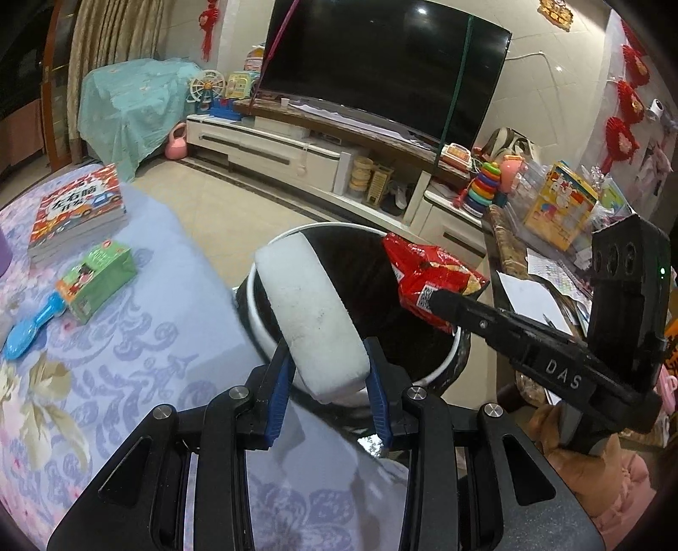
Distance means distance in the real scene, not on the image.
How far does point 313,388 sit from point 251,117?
60.93 inches

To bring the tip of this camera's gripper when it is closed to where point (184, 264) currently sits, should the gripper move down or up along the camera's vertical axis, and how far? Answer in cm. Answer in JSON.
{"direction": "up", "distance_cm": 5.0}

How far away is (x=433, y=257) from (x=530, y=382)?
25.9 cm

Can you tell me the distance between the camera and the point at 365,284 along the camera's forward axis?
327 millimetres

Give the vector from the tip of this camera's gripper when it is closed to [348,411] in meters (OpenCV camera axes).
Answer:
(0.016, 0.060, 0.040)

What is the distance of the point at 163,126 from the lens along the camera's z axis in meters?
1.230

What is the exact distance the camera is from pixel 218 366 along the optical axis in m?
0.170

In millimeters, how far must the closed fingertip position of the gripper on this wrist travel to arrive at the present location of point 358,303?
208

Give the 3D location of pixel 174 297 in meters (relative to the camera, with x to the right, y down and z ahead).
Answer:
(-0.134, 0.016, 0.203)

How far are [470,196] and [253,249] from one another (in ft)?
2.984

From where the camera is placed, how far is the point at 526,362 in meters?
0.088

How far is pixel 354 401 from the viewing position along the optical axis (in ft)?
0.560

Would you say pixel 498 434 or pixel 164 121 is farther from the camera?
pixel 164 121

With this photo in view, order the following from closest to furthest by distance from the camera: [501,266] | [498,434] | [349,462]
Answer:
[498,434]
[349,462]
[501,266]

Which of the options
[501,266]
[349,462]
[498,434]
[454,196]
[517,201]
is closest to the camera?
[498,434]

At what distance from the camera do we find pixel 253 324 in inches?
7.33

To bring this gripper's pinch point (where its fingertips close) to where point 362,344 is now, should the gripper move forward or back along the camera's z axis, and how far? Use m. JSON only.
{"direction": "back", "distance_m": 0.029}

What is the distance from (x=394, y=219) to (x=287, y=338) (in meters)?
1.137

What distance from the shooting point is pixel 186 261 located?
0.784 feet

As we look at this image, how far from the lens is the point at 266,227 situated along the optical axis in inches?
44.03

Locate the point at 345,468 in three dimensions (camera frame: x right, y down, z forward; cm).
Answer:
(1.3, 12.6, 14.2)

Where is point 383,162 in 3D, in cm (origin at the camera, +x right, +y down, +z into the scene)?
(27.0, -55.1, 113.4)

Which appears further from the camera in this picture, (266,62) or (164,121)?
(164,121)

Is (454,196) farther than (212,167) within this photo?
No

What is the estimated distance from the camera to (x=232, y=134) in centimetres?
124.1

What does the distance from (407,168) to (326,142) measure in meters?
0.409

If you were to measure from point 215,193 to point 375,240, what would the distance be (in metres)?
1.230
